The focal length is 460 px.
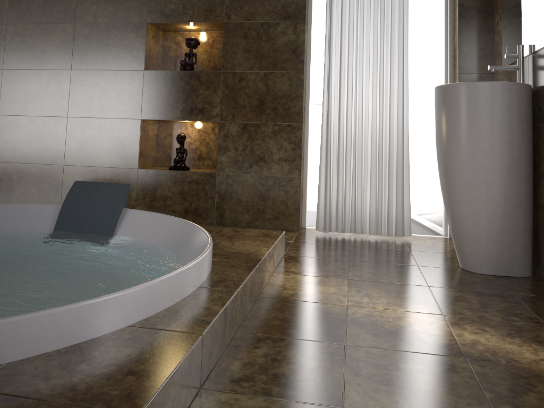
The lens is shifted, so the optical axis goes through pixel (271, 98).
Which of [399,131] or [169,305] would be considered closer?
[169,305]

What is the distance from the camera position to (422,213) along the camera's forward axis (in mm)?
3588

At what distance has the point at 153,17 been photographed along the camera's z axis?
3.39 meters

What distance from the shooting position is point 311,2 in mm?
3332

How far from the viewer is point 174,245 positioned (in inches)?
80.3

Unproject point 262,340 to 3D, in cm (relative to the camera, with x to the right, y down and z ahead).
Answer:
(-3, 72, 136)

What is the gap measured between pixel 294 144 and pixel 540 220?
1490 mm

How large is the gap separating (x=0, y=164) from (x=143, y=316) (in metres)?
2.89

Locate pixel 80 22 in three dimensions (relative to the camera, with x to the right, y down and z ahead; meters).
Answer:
(-1.46, -0.58, 3.49)

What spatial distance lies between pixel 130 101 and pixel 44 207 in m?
1.08

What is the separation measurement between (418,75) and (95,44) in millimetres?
2566

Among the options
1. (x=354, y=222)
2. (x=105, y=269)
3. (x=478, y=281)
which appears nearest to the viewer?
(x=105, y=269)

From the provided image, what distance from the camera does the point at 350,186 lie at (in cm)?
301

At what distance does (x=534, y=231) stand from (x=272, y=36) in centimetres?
194

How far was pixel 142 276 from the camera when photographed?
1661 mm

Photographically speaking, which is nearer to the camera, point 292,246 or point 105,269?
point 105,269

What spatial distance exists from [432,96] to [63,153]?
110 inches

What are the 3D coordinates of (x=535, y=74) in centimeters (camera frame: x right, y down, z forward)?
(127, -12, 221)

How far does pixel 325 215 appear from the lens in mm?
2956

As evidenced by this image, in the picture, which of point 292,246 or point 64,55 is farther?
point 64,55

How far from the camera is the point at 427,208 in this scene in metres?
3.46

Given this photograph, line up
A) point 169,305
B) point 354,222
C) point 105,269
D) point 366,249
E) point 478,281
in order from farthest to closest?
point 354,222 > point 366,249 > point 478,281 > point 105,269 > point 169,305

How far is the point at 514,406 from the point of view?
1.06 metres
